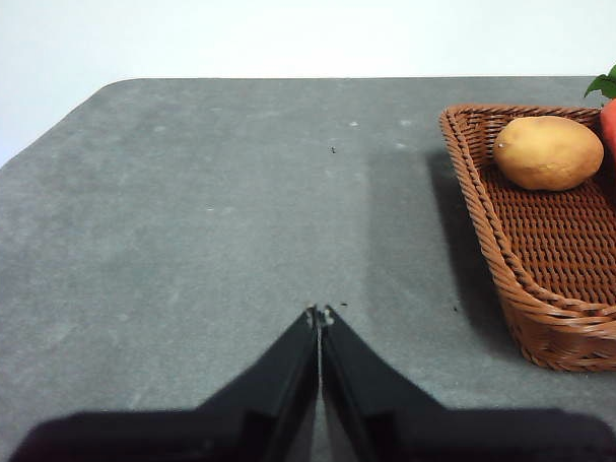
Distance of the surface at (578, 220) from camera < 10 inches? no
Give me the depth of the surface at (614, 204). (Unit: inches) Estimated at 14.7 inches.
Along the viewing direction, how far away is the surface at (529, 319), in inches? The camera is 8.4 inches from the surface at (529, 319).
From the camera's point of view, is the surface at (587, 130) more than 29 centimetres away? yes
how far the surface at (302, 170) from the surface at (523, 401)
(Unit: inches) I'd say 11.6 inches.
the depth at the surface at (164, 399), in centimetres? It's about 24.6 centimetres away.
